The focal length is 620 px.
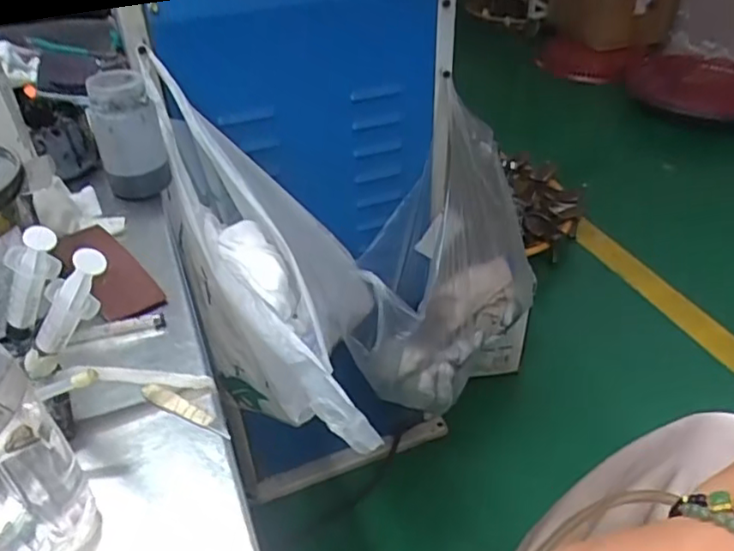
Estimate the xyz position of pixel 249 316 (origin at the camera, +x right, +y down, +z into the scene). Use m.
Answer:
(-0.125, 0.043, 0.654)

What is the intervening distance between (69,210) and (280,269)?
23.1 centimetres

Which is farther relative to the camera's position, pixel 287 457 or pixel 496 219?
pixel 287 457

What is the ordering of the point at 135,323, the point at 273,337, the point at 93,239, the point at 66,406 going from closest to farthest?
the point at 66,406, the point at 135,323, the point at 93,239, the point at 273,337

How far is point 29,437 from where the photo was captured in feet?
0.938

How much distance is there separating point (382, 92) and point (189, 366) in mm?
503

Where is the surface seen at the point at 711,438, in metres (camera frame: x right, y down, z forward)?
(0.259, 0.123, 0.464)

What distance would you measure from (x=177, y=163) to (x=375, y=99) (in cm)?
29.0

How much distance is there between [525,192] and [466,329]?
1.104 metres

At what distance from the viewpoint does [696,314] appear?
1.660 meters

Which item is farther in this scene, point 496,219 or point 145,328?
point 496,219

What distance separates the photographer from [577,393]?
5.323 ft

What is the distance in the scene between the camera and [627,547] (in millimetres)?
263

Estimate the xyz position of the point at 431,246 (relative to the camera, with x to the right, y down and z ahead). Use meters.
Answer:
(0.108, -0.048, 1.025)

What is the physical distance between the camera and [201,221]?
68.7 centimetres

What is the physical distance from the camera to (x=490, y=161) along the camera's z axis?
3.001 feet

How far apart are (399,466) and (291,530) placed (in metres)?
0.290

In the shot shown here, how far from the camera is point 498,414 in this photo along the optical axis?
1550 mm

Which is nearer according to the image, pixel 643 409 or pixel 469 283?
pixel 469 283

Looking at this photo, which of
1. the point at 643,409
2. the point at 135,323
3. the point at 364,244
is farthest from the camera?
the point at 643,409

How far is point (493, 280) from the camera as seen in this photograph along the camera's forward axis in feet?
3.454

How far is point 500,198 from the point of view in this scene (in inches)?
38.74

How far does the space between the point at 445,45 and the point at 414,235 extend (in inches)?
11.96
